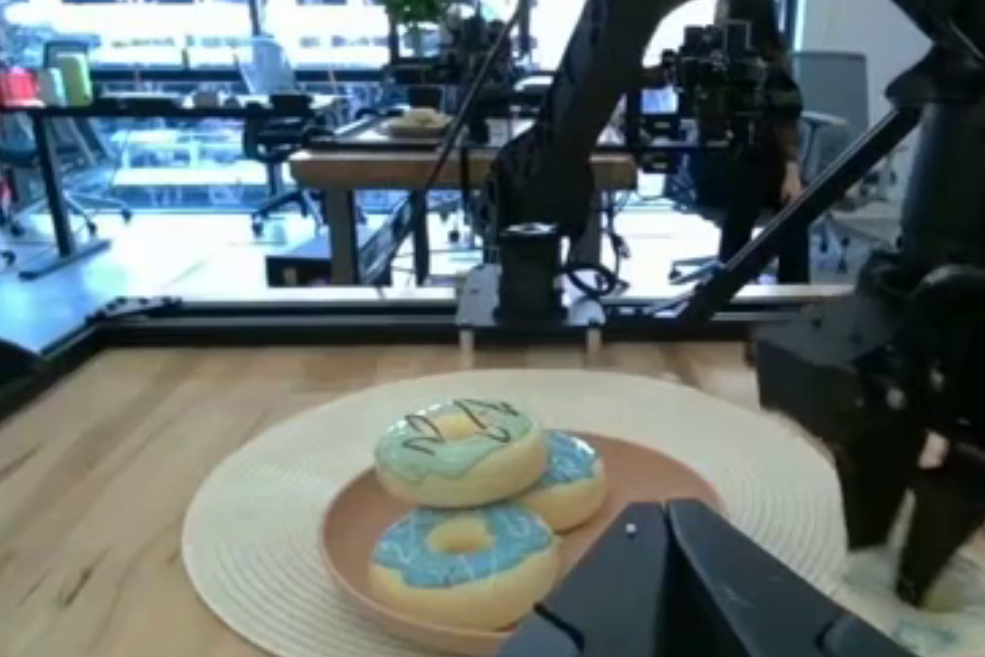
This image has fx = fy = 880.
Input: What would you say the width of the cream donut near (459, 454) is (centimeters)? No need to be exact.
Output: 8 cm or so.
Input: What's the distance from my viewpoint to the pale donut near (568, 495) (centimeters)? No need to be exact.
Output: I'd say 44 cm.
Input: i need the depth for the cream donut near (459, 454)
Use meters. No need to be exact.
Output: It's about 0.40 m away.
